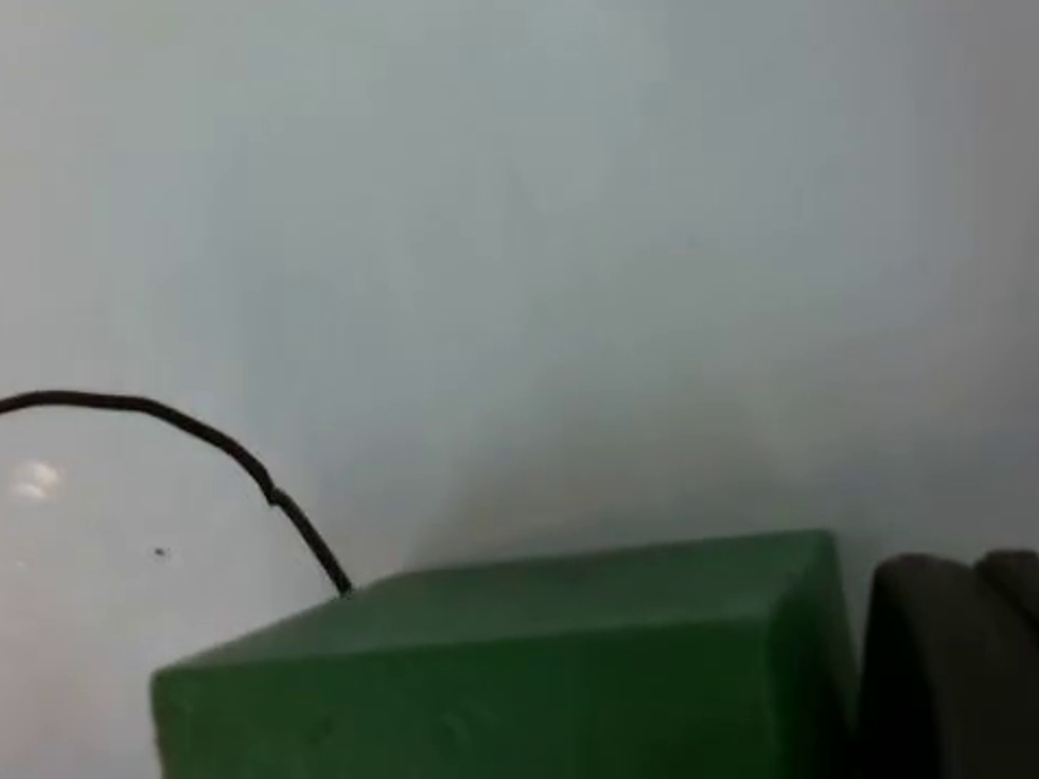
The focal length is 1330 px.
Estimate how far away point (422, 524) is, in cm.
16.0
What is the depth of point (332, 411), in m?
0.17
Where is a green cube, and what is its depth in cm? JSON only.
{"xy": [693, 657], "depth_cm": 9.5}
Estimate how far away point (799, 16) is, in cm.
14.7
